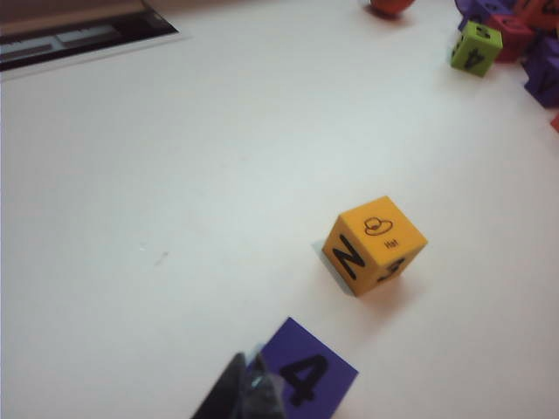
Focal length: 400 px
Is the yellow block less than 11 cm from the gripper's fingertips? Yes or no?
no
